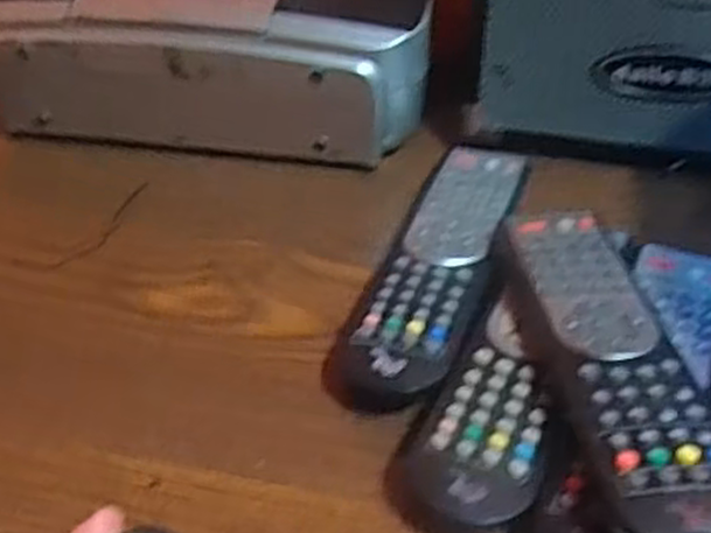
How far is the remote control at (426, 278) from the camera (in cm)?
44.7
